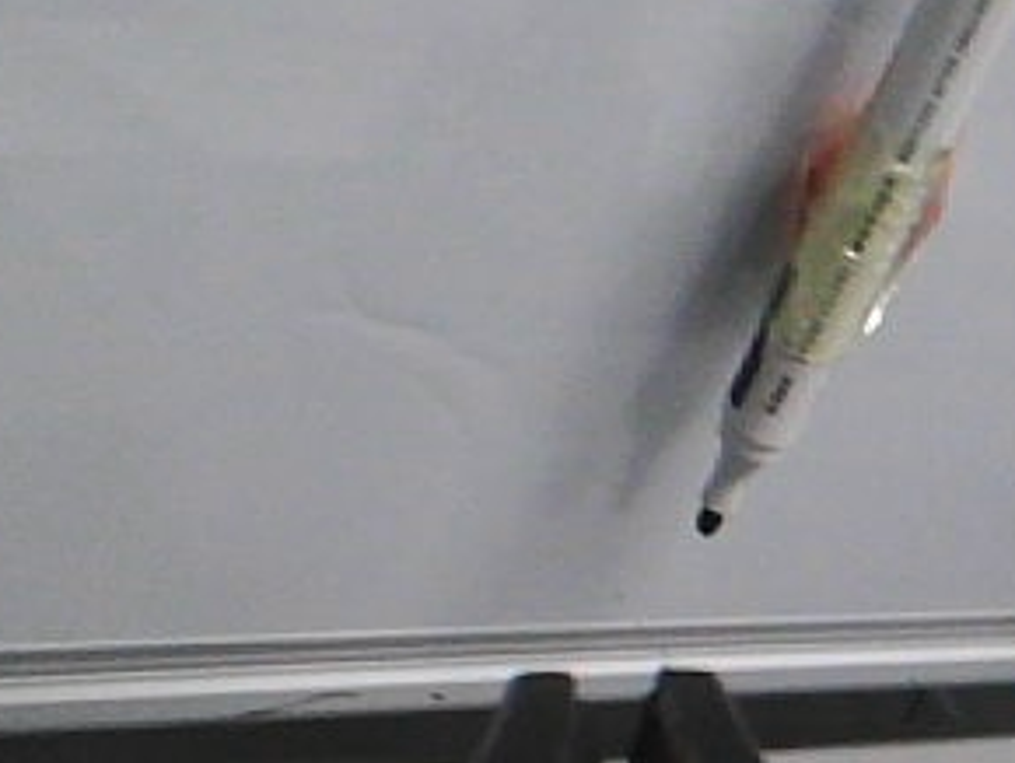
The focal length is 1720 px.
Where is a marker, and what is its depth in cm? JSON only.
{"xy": [855, 236], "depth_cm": 27.2}
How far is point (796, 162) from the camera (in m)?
0.288
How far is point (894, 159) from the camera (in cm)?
26.5
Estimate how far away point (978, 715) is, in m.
0.419
